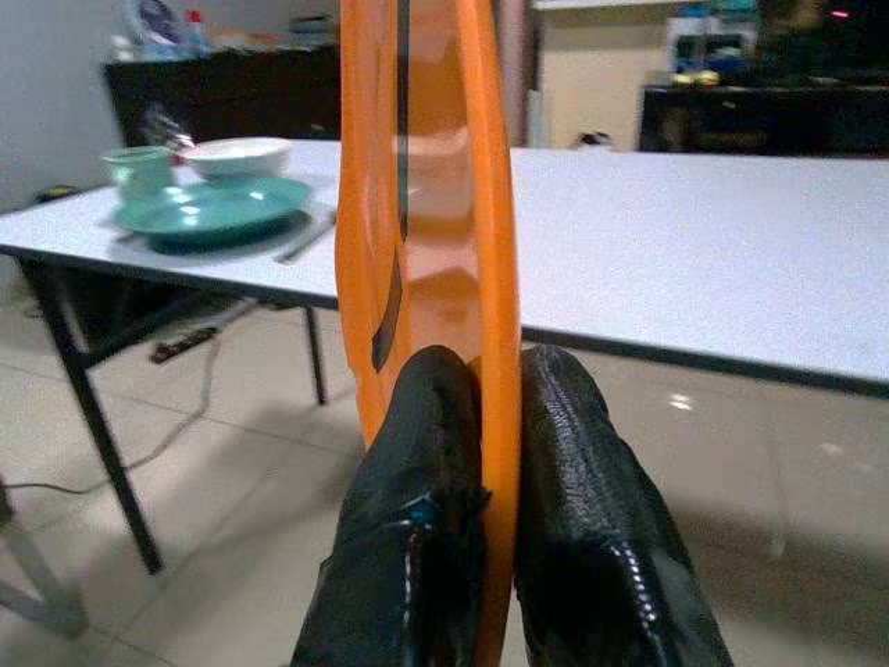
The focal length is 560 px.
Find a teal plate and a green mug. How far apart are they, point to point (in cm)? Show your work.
Teal plate: pixel (199, 216), depth ≈ 67.8 cm
Green mug: pixel (140, 170), depth ≈ 67.4 cm
Offset in the image plane ≈ 8.9 cm
Depth offset = 67.8 − 67.4 = 0.4 cm
Straight-line distance = √(offset in the image plane² + depth offset²) = √(8.9² + 0.4²) = 8.9 cm
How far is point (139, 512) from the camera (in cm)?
94.0
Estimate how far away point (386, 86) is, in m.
0.138
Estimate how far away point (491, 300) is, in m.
0.067
